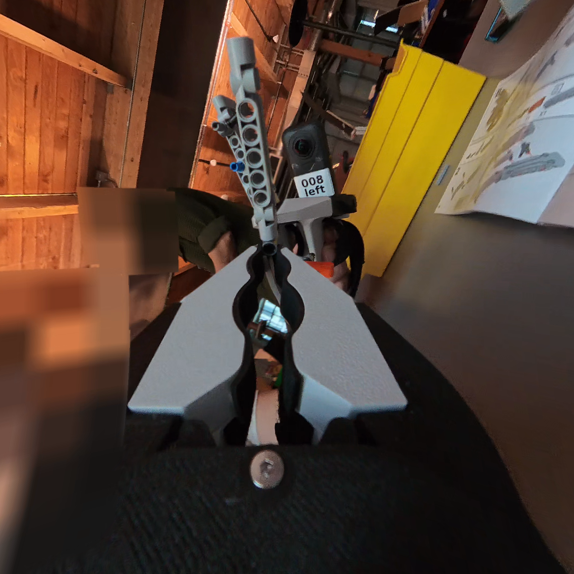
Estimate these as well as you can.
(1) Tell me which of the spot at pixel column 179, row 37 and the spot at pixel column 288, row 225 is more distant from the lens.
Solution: The spot at pixel column 179, row 37, I'd say.
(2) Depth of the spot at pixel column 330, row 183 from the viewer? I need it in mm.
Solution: About 308 mm from the camera.
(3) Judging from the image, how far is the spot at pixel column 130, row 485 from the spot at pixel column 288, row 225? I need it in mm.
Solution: Straight line: 225 mm.
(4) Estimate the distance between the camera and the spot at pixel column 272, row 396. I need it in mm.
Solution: Close to 439 mm.
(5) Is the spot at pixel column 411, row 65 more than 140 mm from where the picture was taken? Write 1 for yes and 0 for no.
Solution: 1
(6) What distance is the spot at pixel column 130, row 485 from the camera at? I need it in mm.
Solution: The depth is 49 mm.
